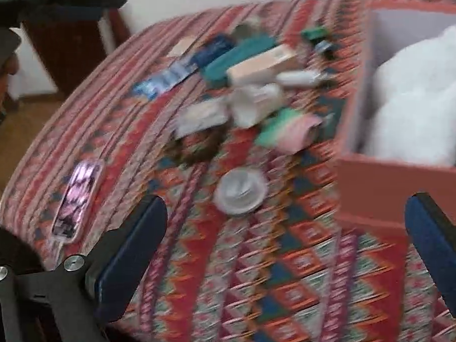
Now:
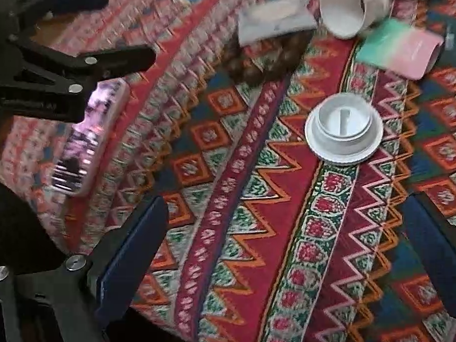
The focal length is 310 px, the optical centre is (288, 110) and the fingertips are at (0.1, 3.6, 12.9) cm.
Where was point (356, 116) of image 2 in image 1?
[246, 182]
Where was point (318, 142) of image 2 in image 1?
[224, 200]
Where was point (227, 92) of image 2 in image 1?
[171, 170]
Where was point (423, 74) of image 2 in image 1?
[300, 148]
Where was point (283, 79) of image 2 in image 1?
[207, 160]
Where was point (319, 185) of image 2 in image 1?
[225, 227]
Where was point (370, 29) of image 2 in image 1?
[269, 118]
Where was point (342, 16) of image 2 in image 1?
[245, 112]
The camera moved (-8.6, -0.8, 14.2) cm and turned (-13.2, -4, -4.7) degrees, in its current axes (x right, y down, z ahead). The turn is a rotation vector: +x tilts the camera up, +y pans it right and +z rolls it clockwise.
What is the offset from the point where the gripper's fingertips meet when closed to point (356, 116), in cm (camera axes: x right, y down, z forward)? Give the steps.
In image 1: (246, 182)
Lens distortion: small
With the camera's turn undone = (246, 182) rotated by (13.2, 4, 4.7) degrees = (266, 106)
Disparity in x = 266 - 356 = -90 px
Pixels from centre = 266 - 288 = -22 px
Depth = (focal length * move right - pixels from centre * move ahead) / disparity = (310 * (-8.6) - (-22) * 14.2) / (-90) = (-2666 - (-312.4)) / (-90) = -2353.6 / (-90) = 26.2 cm
Right of the camera = (x - centre x) * depth / focal length = (356 - 288) * 26.2 / 310 = 5.7 cm
Down from the camera = (y - centre y) * depth / focal length = (116 - 110) * 26.2 / 310 = 0.5 cm
Offset = (right, down, depth) - fingertips = (5.7, 0.5, 26.2) - (0.1, 3.6, 12.9) = (5.6, -3.1, 13.3) cm
Between the fingers? no
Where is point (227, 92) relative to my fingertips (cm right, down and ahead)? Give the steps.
In image 1: (171, 170)
Lens distortion: too large to triangulate
Depth: about 32.8 cm
Right of the camera = (x - centre x) * depth / focal length = (227 - 288) * 32.8 / 310 = -6.5 cm
Down from the camera = (y - centre y) * depth / focal length = (92 - 110) * 32.8 / 310 = -1.9 cm
Offset = (right, down, depth) - fingertips = (-6.5, -1.9, 32.8) - (0.1, 3.6, 12.9) = (-6.6, -5.5, 19.9) cm
Between the fingers? no
